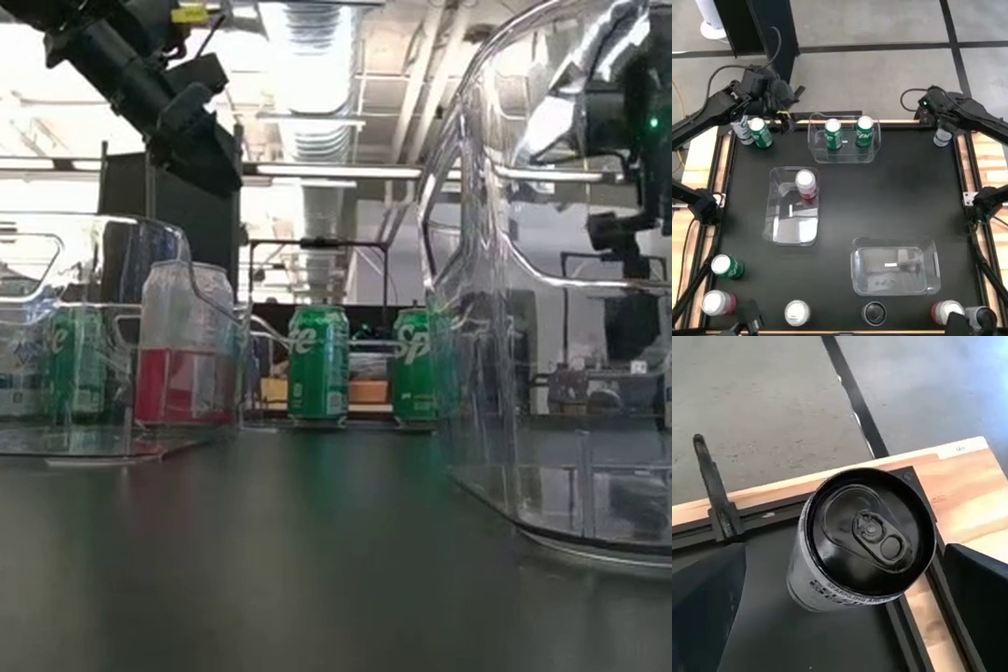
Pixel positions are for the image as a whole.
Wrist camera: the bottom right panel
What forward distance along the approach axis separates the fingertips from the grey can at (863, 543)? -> about 1 centimetre
